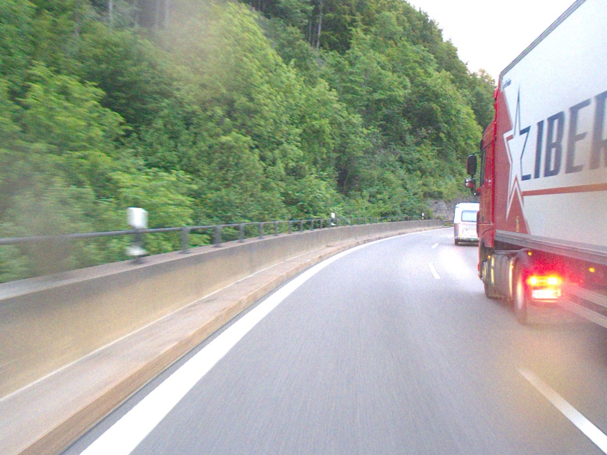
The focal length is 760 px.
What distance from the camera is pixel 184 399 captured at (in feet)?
20.6

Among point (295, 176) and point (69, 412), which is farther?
point (295, 176)

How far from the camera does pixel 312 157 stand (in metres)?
65.9

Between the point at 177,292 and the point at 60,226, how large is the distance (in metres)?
19.3

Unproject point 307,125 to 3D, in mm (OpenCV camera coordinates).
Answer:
(364, -8659, 67502)

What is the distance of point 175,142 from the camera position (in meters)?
55.3

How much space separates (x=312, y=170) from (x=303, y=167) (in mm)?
1535

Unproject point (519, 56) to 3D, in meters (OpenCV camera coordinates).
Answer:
(3.43, -2.58, 11.86)

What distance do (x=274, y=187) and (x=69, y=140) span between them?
20.0m

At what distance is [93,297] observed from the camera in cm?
752

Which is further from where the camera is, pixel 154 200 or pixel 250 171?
pixel 250 171

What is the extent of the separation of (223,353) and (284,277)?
8843mm

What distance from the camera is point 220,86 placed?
5333 cm

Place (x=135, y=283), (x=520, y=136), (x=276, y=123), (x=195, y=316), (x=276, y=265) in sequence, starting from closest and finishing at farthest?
(x=135, y=283) → (x=195, y=316) → (x=520, y=136) → (x=276, y=265) → (x=276, y=123)

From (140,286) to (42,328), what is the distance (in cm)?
282

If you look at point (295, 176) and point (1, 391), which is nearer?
point (1, 391)

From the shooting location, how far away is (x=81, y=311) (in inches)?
282

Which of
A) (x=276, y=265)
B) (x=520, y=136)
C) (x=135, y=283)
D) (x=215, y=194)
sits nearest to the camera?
(x=135, y=283)

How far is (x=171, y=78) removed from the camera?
63274mm

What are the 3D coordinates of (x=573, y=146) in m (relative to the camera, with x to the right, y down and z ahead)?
(3.12, -0.89, 8.64)

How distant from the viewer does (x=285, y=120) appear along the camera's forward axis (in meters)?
60.3

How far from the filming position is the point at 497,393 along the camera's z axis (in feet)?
22.0

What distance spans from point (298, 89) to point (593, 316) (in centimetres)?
5752
